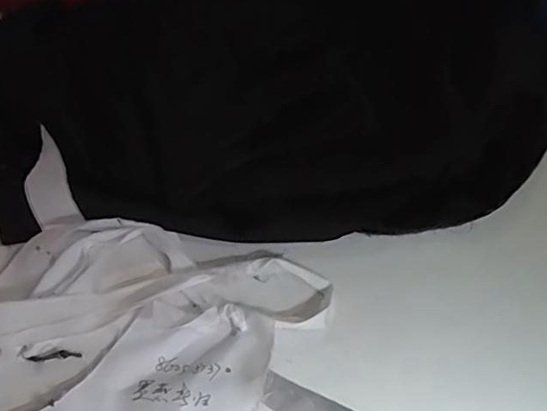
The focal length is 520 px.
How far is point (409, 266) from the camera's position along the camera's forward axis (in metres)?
0.331

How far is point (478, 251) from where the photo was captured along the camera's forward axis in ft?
1.117

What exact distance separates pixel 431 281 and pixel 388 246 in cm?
3.4

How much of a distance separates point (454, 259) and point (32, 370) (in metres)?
0.260

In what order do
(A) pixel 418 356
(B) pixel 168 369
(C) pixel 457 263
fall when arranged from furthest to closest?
1. (C) pixel 457 263
2. (A) pixel 418 356
3. (B) pixel 168 369

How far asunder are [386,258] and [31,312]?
8.37 inches

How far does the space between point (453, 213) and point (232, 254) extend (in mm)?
143

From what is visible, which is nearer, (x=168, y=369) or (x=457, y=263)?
(x=168, y=369)

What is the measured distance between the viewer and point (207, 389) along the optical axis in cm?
26.3

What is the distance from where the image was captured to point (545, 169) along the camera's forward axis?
0.376m

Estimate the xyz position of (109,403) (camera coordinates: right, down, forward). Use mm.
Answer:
(-86, 104, 258)

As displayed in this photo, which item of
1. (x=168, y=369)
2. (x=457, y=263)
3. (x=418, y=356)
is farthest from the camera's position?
(x=457, y=263)

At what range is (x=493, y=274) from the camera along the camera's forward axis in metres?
0.336

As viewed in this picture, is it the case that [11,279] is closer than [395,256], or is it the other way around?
[11,279]

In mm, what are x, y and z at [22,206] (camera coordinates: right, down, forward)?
(-160, 1, 318)

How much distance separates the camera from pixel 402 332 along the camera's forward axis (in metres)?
0.311

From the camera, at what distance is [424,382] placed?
0.971ft

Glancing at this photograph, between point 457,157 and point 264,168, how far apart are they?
0.416ft

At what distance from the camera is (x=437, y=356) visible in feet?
1.006

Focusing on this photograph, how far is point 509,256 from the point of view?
0.343m

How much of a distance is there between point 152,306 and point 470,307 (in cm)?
19.2

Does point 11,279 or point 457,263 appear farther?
point 457,263

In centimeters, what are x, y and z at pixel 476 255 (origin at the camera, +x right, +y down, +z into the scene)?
(12.7, 3.2, 33.9)
